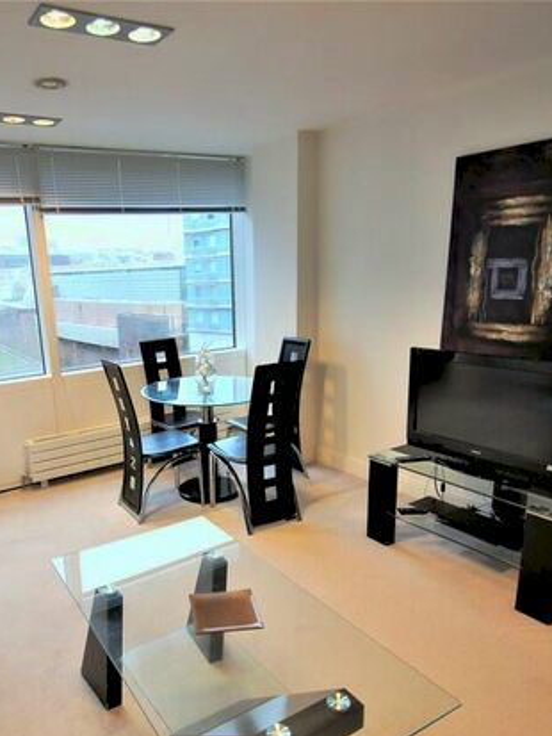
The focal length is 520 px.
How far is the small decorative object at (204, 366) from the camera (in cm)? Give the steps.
Opposite edges: (204, 345), (207, 393)
True size ≈ 32.0 cm
Size in pixels = sqrt((207 - 204)^2 + (393 - 345)^2) = 48 px
Distance = focal length * true size / size in pixels = 520 * 32.0 / 48 = 346.7 cm
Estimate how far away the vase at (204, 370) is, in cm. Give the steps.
Opposite edges: (203, 347), (207, 392)
True size ≈ 30.4 cm
Size in pixels = sqrt((207 - 203)^2 + (392 - 347)^2) = 45 px
Distance = focal length * true size / size in pixels = 520 * 30.4 / 45 = 351.3 cm
